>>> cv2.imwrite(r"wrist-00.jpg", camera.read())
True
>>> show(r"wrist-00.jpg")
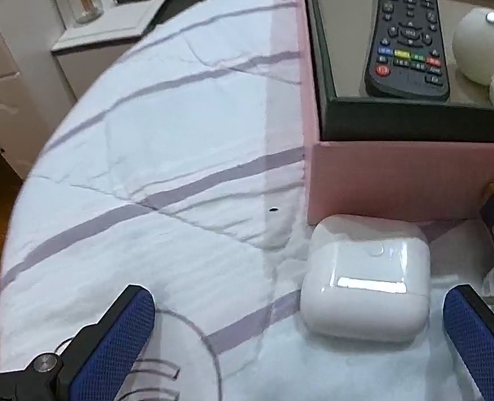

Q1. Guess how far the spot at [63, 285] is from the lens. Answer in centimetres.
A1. About 12.2 cm

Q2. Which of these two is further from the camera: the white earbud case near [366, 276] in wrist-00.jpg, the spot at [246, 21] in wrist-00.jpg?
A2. The spot at [246, 21] in wrist-00.jpg

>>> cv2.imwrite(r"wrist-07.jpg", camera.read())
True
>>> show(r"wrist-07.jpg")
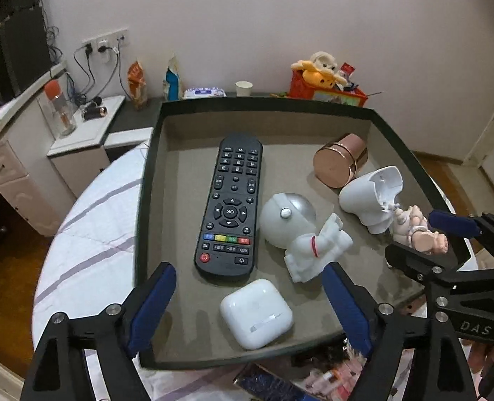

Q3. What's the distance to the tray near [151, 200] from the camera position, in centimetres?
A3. About 15.2 cm

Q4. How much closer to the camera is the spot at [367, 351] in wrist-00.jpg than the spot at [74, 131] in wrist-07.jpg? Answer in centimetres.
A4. 58.3 cm

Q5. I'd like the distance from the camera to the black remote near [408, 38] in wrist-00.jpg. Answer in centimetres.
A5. About 16.7 cm

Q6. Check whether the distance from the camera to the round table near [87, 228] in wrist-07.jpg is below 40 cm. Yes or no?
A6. Yes

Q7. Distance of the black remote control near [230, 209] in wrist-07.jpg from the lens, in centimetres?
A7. About 17.8 cm

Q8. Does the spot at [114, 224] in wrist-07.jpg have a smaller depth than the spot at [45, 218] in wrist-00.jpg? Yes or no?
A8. No

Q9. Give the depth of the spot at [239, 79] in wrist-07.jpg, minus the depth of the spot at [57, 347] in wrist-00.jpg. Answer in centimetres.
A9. 84.3 cm

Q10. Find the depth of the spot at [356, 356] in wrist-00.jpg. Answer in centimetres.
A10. About 10.1 cm

